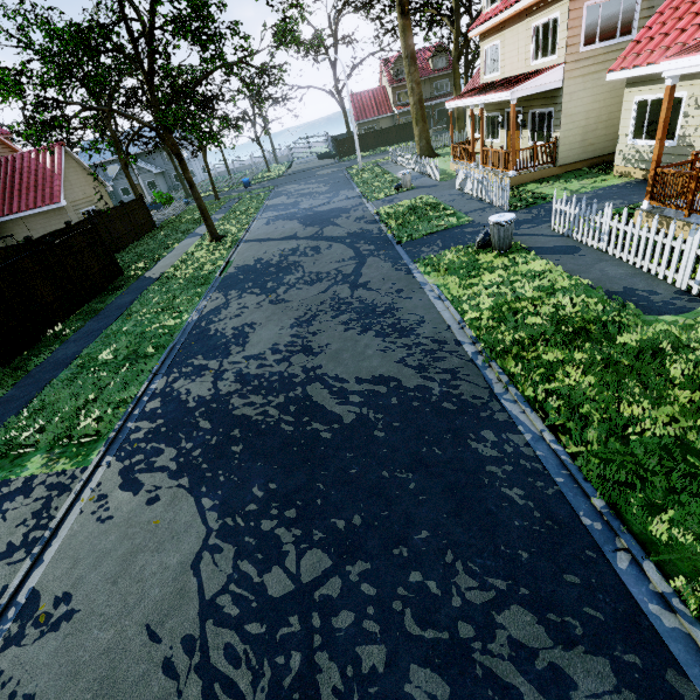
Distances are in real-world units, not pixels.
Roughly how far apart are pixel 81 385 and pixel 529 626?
9777 mm

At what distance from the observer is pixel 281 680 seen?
3.36 m

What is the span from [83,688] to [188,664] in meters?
1.06

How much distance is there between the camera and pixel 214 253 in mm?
17572

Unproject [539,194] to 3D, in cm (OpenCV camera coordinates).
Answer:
(700, -578, 1398)

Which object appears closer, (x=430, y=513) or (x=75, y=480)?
(x=430, y=513)

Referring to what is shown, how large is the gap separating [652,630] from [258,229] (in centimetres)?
2098

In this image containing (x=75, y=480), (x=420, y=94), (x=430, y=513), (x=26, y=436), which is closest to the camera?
(x=430, y=513)

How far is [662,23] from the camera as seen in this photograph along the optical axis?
11267 millimetres

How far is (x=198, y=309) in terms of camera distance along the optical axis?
39.1 ft

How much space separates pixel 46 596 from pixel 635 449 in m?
7.32

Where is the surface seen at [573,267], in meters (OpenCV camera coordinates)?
(5.12, -1.92, 8.70)

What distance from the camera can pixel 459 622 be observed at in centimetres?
348

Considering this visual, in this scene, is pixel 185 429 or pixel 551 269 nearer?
pixel 185 429

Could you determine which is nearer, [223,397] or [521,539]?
[521,539]

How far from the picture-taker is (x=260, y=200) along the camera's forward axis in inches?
1179

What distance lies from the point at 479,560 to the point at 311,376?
4.32 meters

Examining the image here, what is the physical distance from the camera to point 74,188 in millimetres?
25245

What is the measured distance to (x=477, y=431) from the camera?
17.5 ft

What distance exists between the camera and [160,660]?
3.67 meters

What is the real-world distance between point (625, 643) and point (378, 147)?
170ft

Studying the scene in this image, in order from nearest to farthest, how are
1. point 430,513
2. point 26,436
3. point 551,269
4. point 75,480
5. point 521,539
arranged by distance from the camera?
point 521,539, point 430,513, point 75,480, point 26,436, point 551,269

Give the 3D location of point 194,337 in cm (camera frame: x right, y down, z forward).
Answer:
(-425, -36, 1009)
